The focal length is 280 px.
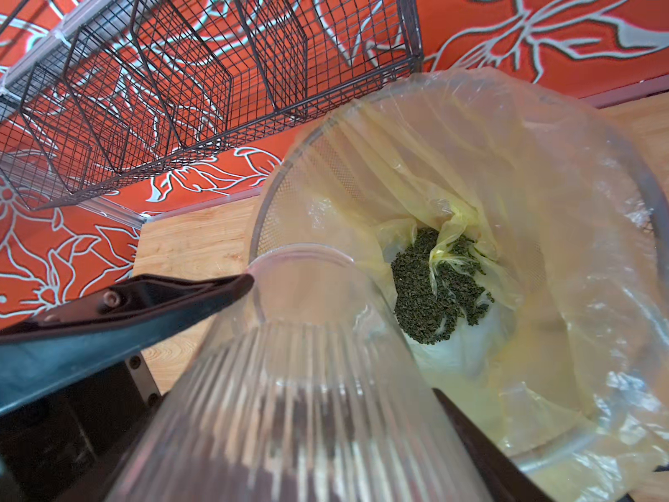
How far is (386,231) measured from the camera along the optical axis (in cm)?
42.5

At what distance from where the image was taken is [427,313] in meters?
0.434

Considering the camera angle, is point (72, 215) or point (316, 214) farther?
point (72, 215)

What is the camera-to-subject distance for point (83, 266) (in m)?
0.674

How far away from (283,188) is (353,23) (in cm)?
23.3

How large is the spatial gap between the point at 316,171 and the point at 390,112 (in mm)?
81

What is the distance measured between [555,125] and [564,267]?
70mm

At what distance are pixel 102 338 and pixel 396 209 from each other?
13.34 inches

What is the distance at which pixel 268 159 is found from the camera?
0.585m

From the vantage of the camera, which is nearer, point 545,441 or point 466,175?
point 545,441

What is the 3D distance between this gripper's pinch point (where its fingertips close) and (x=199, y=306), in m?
0.053

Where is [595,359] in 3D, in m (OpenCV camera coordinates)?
(0.116, 0.045, 0.142)

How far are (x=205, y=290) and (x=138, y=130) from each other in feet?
1.732

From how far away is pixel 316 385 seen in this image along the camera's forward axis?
0.086 metres

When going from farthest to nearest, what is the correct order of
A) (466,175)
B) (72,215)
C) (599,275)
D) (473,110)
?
(72,215) > (466,175) > (473,110) > (599,275)

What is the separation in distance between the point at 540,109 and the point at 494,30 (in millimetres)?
277

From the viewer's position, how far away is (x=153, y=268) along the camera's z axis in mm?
719

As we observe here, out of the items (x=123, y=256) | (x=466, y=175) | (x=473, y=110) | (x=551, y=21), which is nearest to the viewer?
(x=473, y=110)

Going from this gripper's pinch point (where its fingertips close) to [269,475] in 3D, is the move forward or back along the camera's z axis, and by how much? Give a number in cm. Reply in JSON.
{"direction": "back", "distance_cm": 3.5}

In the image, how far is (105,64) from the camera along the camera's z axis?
1.166 ft

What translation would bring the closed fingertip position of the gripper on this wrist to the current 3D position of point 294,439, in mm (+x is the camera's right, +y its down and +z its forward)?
(0, -4, -24)

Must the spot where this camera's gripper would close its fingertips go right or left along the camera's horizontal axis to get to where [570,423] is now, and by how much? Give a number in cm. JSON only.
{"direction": "right", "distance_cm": 12.2}

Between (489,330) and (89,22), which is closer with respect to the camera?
(89,22)

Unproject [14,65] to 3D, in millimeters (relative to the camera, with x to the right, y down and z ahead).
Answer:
(-452, -244, 341)

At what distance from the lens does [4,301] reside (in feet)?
1.731

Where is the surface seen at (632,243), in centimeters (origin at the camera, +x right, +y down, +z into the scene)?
(12.9, -0.3, 13.8)

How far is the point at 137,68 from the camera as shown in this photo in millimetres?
370
